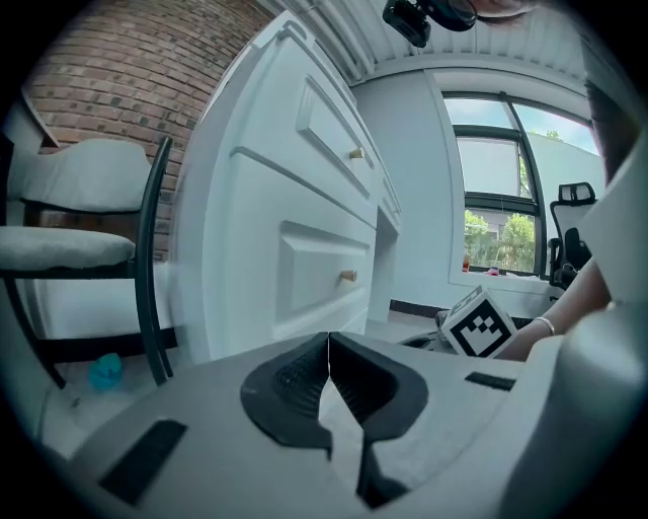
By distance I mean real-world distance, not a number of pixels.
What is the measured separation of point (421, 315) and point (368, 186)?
3.925 feet

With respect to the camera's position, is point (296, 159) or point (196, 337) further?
point (296, 159)

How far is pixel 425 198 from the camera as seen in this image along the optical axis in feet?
3.486

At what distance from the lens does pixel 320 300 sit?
0.215 meters

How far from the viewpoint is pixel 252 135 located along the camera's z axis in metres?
0.101

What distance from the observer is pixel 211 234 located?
0.097m

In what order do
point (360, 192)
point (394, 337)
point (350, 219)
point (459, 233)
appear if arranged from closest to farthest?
point (350, 219) < point (360, 192) < point (394, 337) < point (459, 233)

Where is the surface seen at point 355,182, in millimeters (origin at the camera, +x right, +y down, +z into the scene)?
(62, -151, 281)

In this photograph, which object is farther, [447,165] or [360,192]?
[447,165]

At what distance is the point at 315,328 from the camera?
205mm

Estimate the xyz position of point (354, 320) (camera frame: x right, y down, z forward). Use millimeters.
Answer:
(71, 145, 340)

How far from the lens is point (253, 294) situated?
123mm

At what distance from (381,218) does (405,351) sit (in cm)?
54.4

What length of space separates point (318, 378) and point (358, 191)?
31.4cm

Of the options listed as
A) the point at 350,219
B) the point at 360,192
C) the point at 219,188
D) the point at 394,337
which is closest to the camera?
the point at 219,188

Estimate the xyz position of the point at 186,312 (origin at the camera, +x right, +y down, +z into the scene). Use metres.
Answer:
(-0.129, 0.050, 0.110)

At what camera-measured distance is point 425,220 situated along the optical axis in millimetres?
1070

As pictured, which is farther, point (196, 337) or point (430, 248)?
point (430, 248)

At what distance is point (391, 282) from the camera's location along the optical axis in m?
0.918

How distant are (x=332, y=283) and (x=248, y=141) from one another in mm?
206

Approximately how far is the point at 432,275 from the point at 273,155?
130.6cm

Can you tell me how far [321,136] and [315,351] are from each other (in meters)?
0.240

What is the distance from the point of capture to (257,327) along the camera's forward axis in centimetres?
12.8
